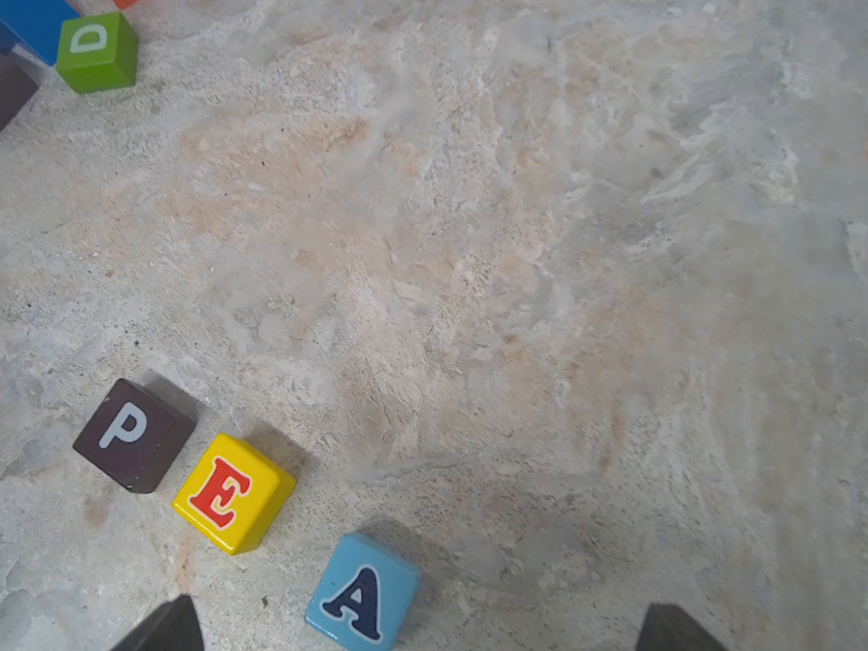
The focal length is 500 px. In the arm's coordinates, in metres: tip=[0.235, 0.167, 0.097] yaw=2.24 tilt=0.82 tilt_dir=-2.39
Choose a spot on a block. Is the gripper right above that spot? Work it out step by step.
Block: pixel (365, 598)
Spot straight below the gripper: (441, 585)
Gap right in the image ~ -0.024 m
Gap up in the image ~ -0.003 m
Image right, in the arm's axes = (cos(yaw), sin(yaw)) = (cos(2.24), sin(2.24)) = (-0.620, 0.784)
Image up, in the arm's axes = (-sin(yaw), cos(yaw)) = (-0.784, -0.620)
Move = gap right * image right + gap up * image up = -0.024 * (-0.620, 0.784) + (-0.003) * (-0.784, -0.620) = (0.017, -0.017) m
Goal = tip + move = (0.235, 0.167) + (0.017, -0.017) = (0.252, 0.150) m
Distance to move = sqrt(0.017**2 + (-0.017)**2) = 0.024 m
Lined up (within 0.02 m)? 0.024 >= 0.02, so no
